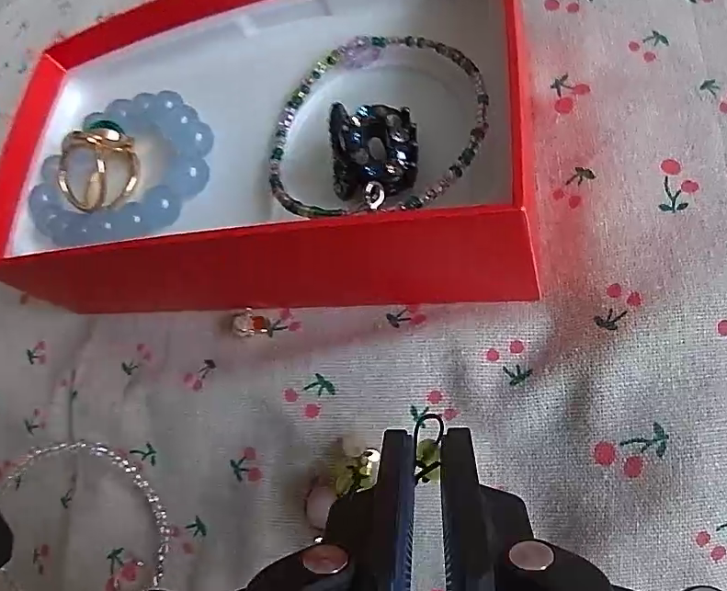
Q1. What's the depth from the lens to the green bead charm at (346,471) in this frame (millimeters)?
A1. ~151 mm

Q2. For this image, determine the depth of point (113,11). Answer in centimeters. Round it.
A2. ~26 cm

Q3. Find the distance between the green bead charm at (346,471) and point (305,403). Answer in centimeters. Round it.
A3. ~2 cm

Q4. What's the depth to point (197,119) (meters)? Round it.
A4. ~0.16 m

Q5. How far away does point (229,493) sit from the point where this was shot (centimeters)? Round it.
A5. ~16 cm

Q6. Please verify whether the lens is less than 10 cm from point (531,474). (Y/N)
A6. N

